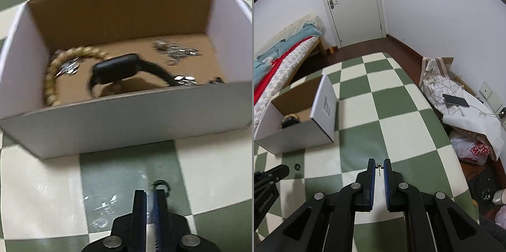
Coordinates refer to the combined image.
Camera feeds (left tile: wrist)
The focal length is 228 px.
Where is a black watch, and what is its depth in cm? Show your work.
Pixel: (121, 70)
Edges: (90, 77), (163, 68)
Span in the image = √((163 − 90)² + (77 − 68)²) = 74 px
Physical span ≈ 5.2 cm
Depth = focal length × physical span ÷ span in the image = 228 × 5.2 ÷ 74 = 16.0 cm
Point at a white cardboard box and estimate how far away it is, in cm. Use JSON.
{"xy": [130, 126], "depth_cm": 13.5}
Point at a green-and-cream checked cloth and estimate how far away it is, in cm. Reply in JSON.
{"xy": [219, 166], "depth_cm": 15.9}
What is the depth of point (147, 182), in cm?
15.6
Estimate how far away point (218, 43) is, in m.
0.190
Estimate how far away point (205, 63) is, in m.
0.195
